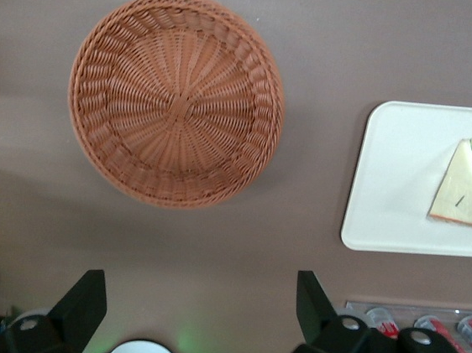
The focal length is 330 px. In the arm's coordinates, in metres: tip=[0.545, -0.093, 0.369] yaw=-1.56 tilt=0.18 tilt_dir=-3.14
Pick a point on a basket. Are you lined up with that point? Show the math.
Basket: at (175, 100)
Spot straight below the gripper: (218, 127)
Offset right in the image ≈ -0.062 m
Offset up in the image ≈ 0.042 m
Image right, in the arm's axes = (cos(yaw), sin(yaw)) = (cos(-1.56), sin(-1.56)) = (0.011, -1.000)
Image up, in the arm's axes = (-sin(yaw), cos(yaw)) = (1.000, 0.011)
Move = offset right × image right + offset up × image up = -0.062 × (0.011, -1.000) + 0.042 × (1.000, 0.011) = (0.041, 0.062) m
Target = tip + move = (0.545, -0.093) + (0.041, 0.062) = (0.586, -0.031) m
Length of the move = √(0.041² + 0.062²) = 0.074 m
Lined up (within 0.02 m)? 0.074 ≥ 0.02, so no
